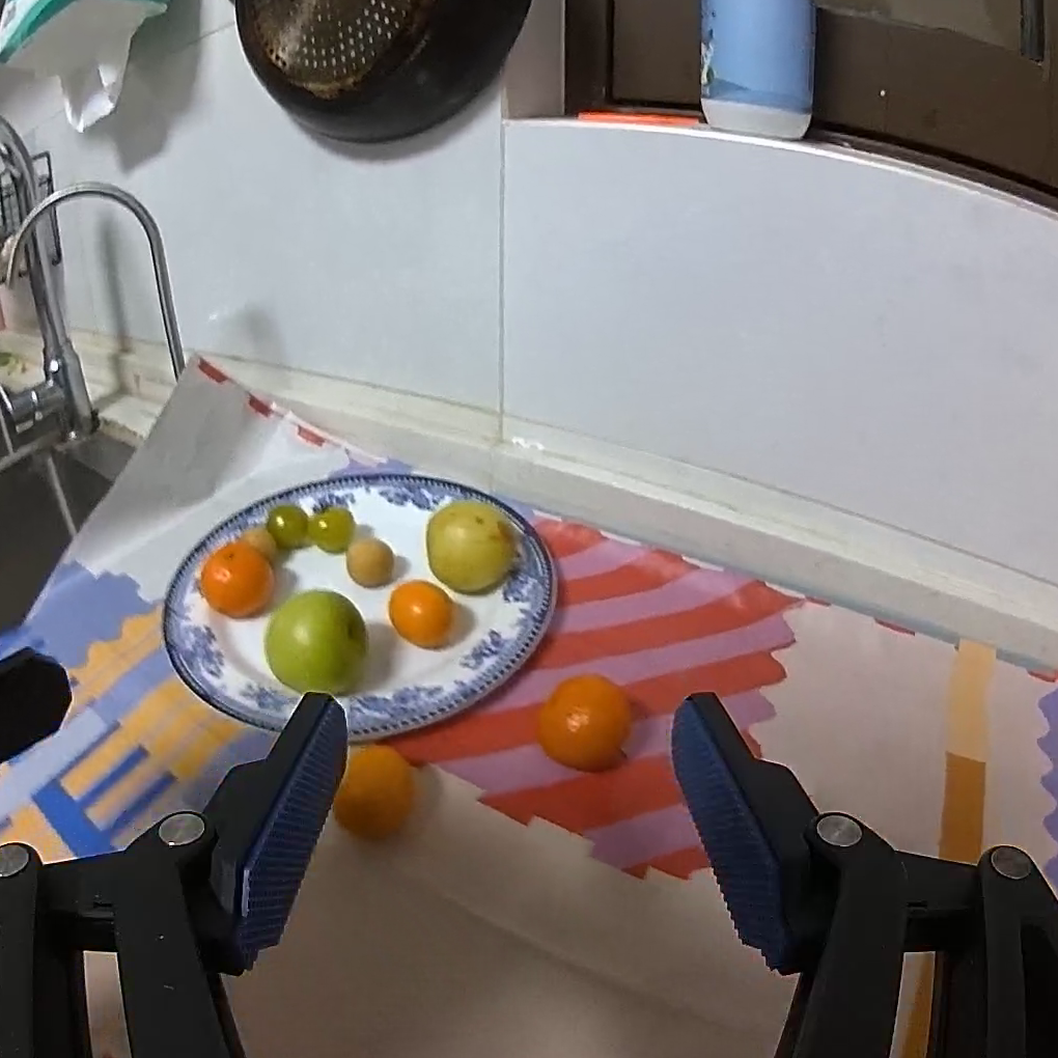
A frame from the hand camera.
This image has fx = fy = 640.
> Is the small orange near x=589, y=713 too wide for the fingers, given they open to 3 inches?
No.
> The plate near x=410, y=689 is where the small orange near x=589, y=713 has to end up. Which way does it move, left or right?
Left.
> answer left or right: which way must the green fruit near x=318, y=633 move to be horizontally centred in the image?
Right.
